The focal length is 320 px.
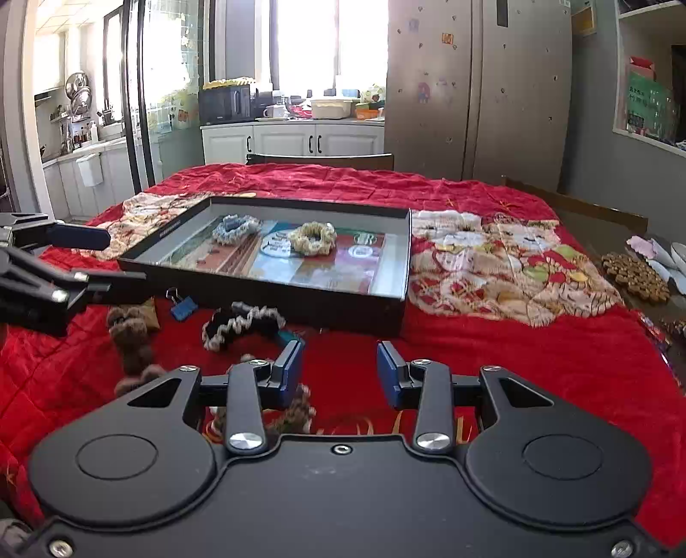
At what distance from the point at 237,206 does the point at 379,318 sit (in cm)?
32.3

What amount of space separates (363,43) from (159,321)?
232.9 centimetres

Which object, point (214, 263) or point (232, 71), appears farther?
point (232, 71)

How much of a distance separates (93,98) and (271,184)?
388.8cm

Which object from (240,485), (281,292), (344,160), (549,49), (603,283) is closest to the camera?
(240,485)

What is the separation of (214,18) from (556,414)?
9.563ft

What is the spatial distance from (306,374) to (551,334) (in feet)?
0.773

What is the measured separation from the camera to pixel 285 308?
27.6cm

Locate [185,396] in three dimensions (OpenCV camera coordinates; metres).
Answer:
(-0.039, 0.031, 0.068)

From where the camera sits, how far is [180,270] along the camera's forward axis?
0.934ft

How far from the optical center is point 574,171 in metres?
1.183

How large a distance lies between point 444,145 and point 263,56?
5.427 ft

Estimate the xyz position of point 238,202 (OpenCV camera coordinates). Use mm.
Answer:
(-161, -105, 476)

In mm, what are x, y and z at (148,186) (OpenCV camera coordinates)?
(-1290, -563, 1813)

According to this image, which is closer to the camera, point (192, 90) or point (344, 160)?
point (344, 160)

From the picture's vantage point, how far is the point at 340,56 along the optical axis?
1.967 metres

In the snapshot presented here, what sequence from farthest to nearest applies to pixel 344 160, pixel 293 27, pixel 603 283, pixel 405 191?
1. pixel 293 27
2. pixel 344 160
3. pixel 405 191
4. pixel 603 283

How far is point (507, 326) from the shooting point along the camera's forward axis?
0.903ft

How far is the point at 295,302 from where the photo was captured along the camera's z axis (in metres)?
0.270

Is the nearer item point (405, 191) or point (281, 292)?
point (281, 292)

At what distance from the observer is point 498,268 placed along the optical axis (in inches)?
14.54

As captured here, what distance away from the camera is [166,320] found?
0.281m

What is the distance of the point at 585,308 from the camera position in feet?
0.953
